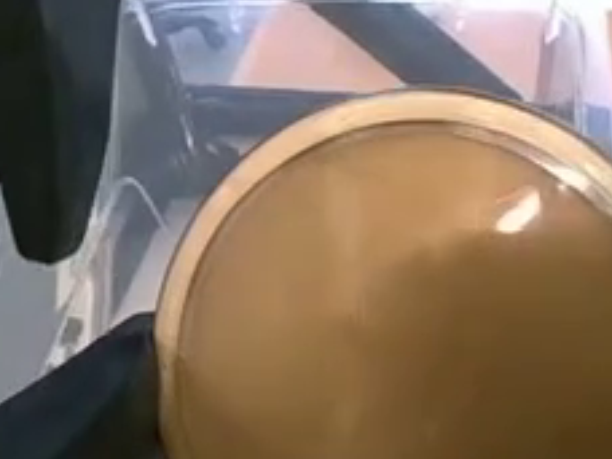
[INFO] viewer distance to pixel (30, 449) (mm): 71
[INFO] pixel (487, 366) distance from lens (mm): 94
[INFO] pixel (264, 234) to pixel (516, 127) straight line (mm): 30
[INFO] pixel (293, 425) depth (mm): 96
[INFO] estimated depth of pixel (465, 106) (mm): 95
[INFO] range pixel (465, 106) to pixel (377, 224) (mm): 16
